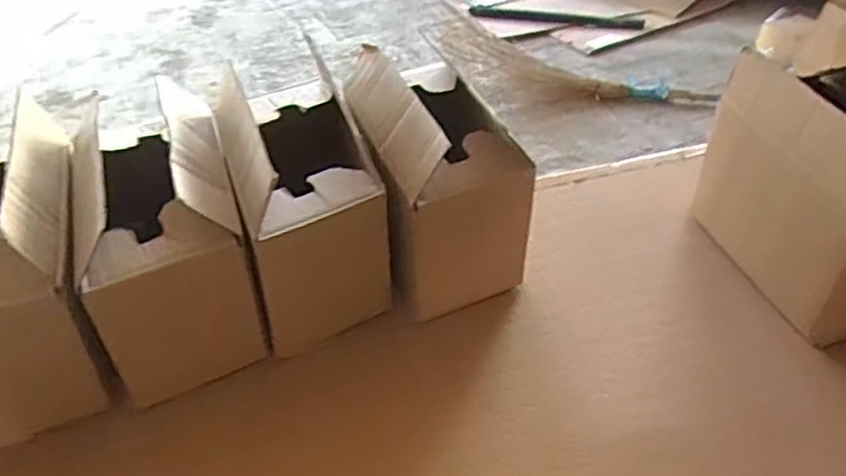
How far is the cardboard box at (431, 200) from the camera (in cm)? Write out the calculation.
Edges: (369, 43), (441, 316)
Real span: about 30.2 cm
Span in pixels = sqrt((441 - 369)^2 + (316 - 43)^2) = 282 px
Focal length: about 690 px
Distance = focal length * real span / span in pixels = 690 * 30.2 / 282 = 73.9 cm
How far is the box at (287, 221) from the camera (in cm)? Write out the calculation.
Edges: (229, 62), (304, 350)
Real span: about 30.7 cm
Span in pixels = sqrt((304 - 229)^2 + (350 - 62)^2) = 298 px
Distance = focal length * real span / span in pixels = 690 * 30.7 / 298 = 71.1 cm
